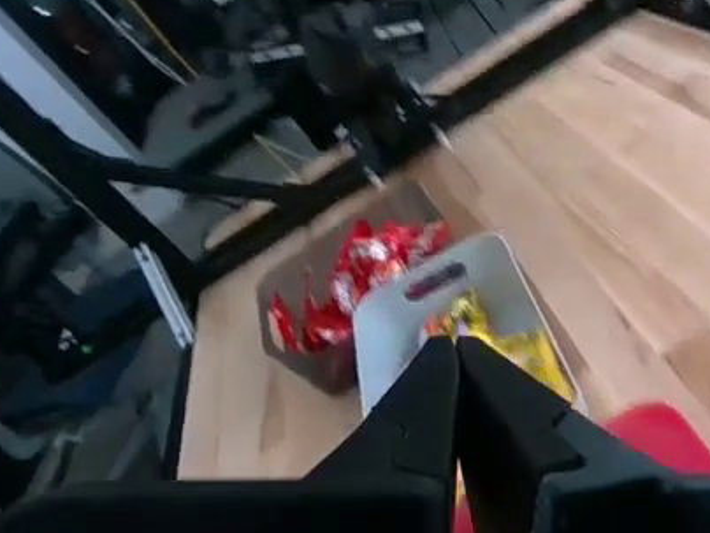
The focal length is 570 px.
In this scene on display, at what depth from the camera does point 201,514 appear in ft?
0.118

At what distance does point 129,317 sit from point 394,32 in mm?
586

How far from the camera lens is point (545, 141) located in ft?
2.075

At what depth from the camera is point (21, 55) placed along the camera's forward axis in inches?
131.28

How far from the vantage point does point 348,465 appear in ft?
0.200

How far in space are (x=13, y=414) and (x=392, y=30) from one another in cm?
157.7

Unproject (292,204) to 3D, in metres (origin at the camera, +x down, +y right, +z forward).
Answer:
(-0.087, -0.086, 0.812)

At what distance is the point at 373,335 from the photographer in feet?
1.542

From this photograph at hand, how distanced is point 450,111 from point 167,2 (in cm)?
312.9

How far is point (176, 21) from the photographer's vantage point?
3.397 m

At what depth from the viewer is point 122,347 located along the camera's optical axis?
0.896m

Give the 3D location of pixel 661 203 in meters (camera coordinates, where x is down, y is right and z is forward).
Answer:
(-0.055, 0.266, 0.470)

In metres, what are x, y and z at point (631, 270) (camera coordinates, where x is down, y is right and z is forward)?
(0.003, 0.224, 0.441)

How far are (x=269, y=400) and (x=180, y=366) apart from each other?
0.204 m

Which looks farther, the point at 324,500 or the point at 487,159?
the point at 487,159

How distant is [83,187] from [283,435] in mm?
425

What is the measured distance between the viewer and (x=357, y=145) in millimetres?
841

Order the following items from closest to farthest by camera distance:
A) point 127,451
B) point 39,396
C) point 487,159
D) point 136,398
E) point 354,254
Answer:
1. point 354,254
2. point 487,159
3. point 39,396
4. point 127,451
5. point 136,398

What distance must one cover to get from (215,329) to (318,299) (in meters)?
0.241

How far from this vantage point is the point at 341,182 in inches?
31.37

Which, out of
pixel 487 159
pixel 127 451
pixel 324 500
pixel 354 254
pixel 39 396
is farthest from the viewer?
pixel 127 451

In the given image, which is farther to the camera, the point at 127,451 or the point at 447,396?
the point at 127,451

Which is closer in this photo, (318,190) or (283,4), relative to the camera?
(283,4)
